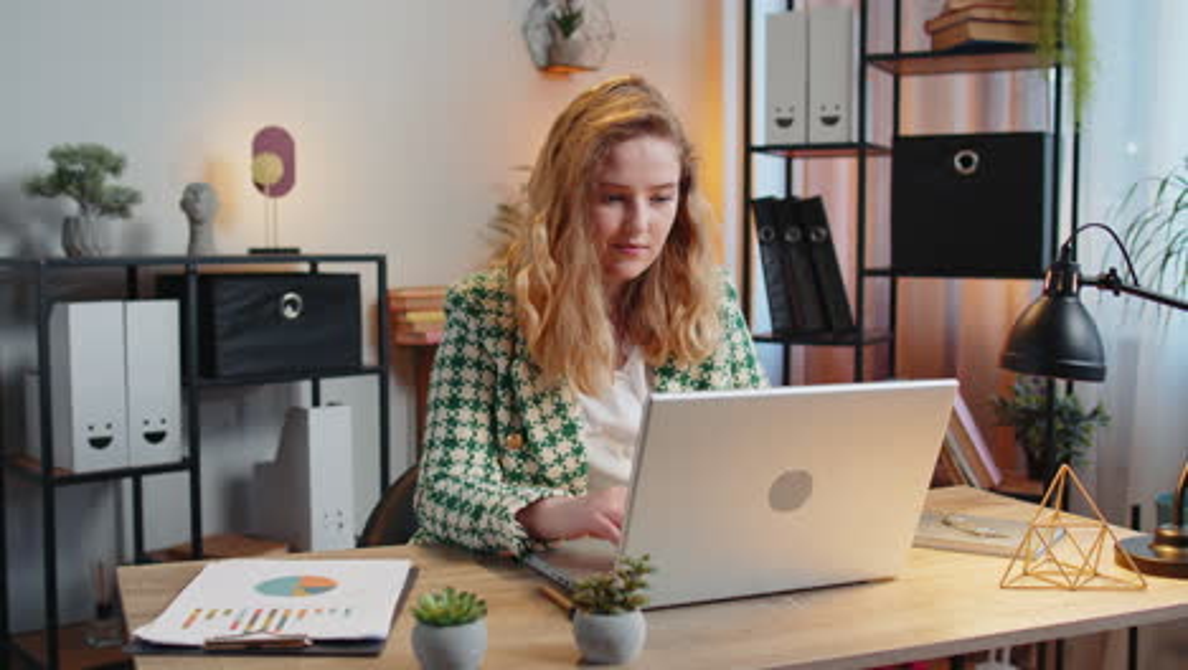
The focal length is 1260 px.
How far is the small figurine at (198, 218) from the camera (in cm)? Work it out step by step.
Endpoints: (198, 182), (198, 255)
Actual size ≈ 16.5 cm
Size in pixels = 255 - 182 = 73 px
Distance = focal length · actual size / size in pixels = 1260 · 16.5 / 73 = 284.8 cm
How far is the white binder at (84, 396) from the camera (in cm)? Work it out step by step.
Endpoints: (86, 301), (91, 471)
Actual size ≈ 35.3 cm
Size in pixels = √((91 - 86)² + (471 - 301)²) = 170 px
Distance = focal length · actual size / size in pixels = 1260 · 35.3 / 170 = 261.6 cm
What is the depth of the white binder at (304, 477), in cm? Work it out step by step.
Endpoints: (304, 406), (304, 551)
Actual size ≈ 34.3 cm
Size in pixels = 551 - 406 = 145 px
Distance = focal length · actual size / size in pixels = 1260 · 34.3 / 145 = 298.1 cm
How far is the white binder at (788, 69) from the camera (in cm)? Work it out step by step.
Endpoints: (786, 10), (784, 145)
Actual size ≈ 36.3 cm
Size in pixels = √((786 - 784)² + (145 - 10)²) = 135 px
Distance = focal length · actual size / size in pixels = 1260 · 36.3 / 135 = 338.8 cm
